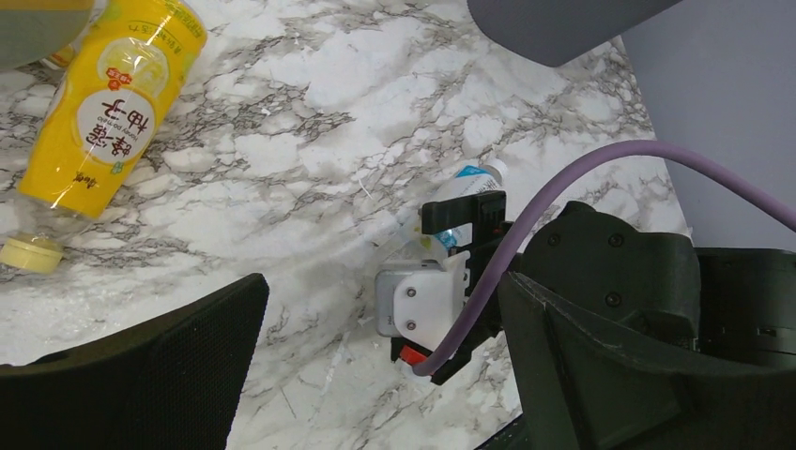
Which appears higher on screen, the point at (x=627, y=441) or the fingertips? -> the fingertips
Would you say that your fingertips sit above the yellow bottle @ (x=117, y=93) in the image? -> no
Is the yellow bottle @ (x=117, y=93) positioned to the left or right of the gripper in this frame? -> left
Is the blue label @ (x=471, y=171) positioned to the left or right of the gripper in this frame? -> right
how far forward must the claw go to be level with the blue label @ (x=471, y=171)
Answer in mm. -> about 228 millimetres
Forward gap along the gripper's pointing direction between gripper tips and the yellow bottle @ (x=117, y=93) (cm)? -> about 17 centimetres
